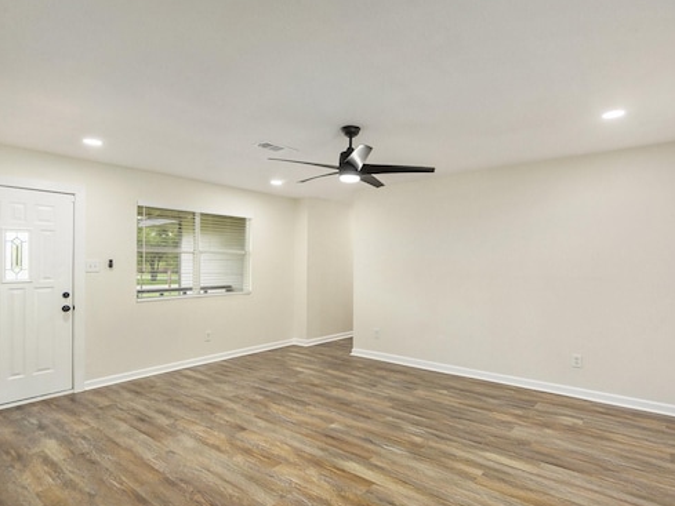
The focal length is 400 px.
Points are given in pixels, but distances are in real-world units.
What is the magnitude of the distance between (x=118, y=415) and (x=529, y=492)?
11.0ft

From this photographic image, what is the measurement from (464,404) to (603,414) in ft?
4.05

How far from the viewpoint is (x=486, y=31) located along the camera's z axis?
197 centimetres

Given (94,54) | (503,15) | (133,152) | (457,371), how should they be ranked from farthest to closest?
(457,371) > (133,152) > (94,54) > (503,15)

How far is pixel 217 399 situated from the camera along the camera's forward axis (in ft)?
13.1

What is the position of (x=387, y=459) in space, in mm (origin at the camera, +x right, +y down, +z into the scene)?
(350, 1449, 2717)

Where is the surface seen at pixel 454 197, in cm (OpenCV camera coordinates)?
(149, -69, 503)

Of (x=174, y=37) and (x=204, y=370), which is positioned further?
(x=204, y=370)

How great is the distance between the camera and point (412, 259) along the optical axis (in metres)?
5.42

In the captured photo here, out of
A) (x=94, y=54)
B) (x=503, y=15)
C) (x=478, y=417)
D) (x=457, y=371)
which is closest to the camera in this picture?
(x=503, y=15)

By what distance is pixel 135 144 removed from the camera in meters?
3.87

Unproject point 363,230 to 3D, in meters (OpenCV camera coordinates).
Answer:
(0.40, -0.32, 5.95)

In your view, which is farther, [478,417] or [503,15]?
[478,417]

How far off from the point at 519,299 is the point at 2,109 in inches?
197

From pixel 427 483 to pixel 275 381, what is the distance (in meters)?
2.55

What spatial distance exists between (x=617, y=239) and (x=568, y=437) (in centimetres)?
201

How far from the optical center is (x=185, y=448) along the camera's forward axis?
2.90 m

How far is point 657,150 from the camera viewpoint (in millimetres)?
3677

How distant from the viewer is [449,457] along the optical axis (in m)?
2.75

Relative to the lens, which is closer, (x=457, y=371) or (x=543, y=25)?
(x=543, y=25)

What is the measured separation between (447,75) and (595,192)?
2548mm

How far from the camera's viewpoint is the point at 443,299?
16.7ft

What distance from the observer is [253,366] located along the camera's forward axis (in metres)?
5.31
